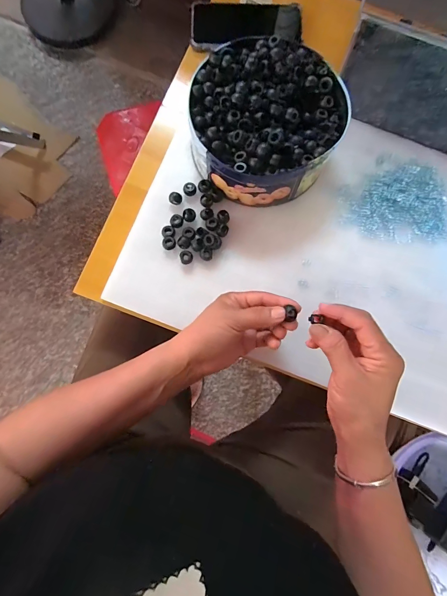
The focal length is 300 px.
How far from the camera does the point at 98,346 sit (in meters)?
0.46

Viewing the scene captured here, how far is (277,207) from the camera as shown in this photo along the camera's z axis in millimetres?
417

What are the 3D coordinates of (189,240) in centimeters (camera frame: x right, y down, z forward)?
(-4.4, -7.5, 39.4)

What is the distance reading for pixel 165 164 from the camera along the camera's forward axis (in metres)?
0.42

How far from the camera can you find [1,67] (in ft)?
3.52

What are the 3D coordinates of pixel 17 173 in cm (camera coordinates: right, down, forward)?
(-65.4, -39.6, 96.6)

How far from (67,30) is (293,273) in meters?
1.22

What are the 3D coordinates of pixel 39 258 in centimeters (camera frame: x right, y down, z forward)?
(-56.1, -11.9, 92.6)

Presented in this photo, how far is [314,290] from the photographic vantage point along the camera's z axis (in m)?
0.40

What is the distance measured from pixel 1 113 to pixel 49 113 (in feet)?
0.56

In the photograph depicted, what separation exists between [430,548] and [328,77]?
0.86 m

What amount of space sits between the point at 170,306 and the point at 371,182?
1.060 ft

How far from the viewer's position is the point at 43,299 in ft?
2.94

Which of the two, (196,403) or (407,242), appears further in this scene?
(196,403)

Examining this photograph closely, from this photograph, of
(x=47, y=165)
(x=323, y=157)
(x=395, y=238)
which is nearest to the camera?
(x=323, y=157)

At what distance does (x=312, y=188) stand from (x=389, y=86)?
18.4 cm

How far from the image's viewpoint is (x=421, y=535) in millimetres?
608

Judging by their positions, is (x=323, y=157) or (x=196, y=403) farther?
(x=196, y=403)

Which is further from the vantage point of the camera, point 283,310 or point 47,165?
point 47,165

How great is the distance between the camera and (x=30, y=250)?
0.92m

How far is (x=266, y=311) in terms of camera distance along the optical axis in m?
0.31

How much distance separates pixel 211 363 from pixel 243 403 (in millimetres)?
604

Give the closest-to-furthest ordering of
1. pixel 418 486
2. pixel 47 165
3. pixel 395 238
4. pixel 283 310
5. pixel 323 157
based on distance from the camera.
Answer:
pixel 283 310 < pixel 323 157 < pixel 395 238 < pixel 418 486 < pixel 47 165
